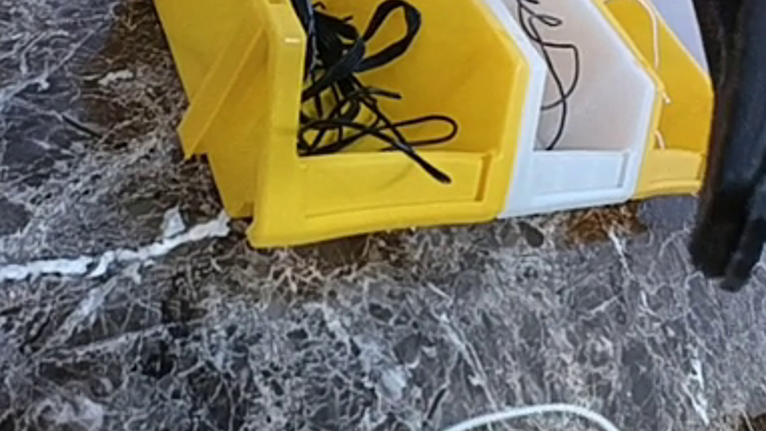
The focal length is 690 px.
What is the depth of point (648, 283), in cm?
38.7
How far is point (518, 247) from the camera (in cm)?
33.3
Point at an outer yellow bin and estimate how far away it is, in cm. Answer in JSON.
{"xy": [237, 41], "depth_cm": 21.1}
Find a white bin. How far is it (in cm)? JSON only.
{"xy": [594, 165], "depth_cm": 33.6}
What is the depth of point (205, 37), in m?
0.246
